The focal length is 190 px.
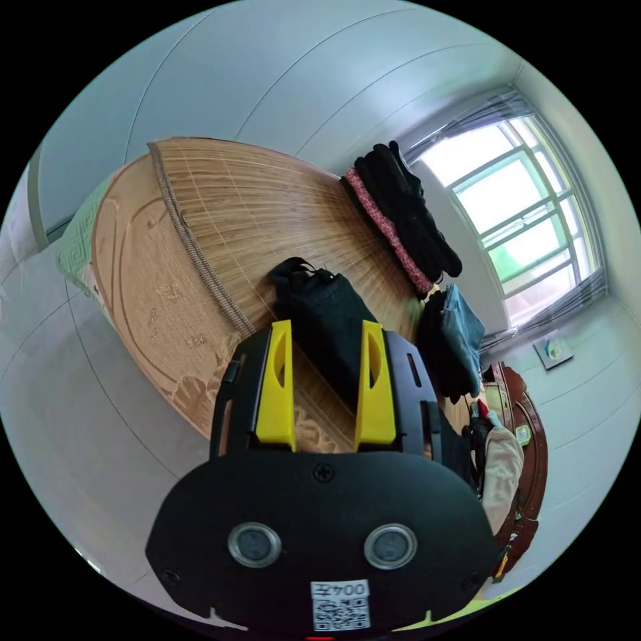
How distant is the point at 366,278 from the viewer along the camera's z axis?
1.497 ft

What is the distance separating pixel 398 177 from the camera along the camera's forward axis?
51.6 centimetres

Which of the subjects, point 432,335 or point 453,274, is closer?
point 432,335

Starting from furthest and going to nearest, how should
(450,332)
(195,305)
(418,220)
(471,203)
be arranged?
(471,203), (418,220), (450,332), (195,305)

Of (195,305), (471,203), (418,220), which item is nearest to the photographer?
(195,305)

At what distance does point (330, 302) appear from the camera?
25.4 centimetres

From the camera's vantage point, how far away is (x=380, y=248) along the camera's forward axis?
67.0cm

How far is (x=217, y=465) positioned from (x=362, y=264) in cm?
49.7

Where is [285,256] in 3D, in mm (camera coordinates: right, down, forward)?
(-58, -108, 279)

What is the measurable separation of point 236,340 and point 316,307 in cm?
10.3

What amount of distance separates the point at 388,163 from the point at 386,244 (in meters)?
0.33

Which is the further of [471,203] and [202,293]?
[471,203]

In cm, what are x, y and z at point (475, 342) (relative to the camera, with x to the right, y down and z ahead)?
(65.8, 7.0, 64.8)

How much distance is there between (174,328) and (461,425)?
111.7 cm

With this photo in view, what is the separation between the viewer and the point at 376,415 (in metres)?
0.07

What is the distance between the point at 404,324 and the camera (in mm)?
534

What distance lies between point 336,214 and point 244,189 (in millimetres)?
316

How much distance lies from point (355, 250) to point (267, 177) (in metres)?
0.28

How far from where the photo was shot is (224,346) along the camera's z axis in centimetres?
19.0

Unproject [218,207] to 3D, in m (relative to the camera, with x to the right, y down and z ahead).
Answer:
(-0.147, -0.167, 0.211)

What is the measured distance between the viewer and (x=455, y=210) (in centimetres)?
168.5

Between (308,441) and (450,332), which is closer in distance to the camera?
(308,441)

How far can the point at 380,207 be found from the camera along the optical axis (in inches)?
25.24
